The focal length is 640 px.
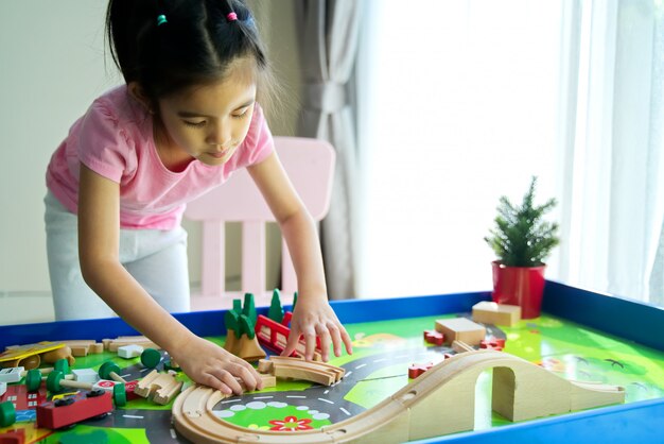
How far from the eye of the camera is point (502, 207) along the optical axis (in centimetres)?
108

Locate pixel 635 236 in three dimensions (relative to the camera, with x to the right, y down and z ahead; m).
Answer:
(0.53, 0.03, 1.11)

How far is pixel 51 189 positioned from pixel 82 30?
995 millimetres

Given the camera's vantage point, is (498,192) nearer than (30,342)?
No

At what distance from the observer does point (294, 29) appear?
2.21 meters

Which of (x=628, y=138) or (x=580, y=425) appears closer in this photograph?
(x=580, y=425)

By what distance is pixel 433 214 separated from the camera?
5.57 ft

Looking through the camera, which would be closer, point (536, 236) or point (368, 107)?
point (536, 236)

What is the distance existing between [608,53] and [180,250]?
86cm

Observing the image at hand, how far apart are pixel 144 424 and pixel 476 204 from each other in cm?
110

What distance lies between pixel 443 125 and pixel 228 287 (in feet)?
3.47

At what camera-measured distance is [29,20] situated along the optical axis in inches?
71.4

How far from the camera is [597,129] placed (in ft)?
3.85

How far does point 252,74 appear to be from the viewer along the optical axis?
77 centimetres

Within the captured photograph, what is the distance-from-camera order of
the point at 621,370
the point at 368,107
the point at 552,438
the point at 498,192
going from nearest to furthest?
the point at 552,438 → the point at 621,370 → the point at 498,192 → the point at 368,107

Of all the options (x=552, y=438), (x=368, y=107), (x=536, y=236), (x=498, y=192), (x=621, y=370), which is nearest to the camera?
(x=552, y=438)

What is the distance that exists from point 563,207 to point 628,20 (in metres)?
0.36

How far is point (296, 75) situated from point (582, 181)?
4.15ft

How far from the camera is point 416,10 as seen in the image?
1718mm

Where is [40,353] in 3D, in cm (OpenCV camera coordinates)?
(-35, 16, 76)

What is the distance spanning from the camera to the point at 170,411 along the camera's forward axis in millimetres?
615

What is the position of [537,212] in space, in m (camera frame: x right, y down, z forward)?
(0.34, -0.01, 1.04)

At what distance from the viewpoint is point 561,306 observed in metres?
1.02
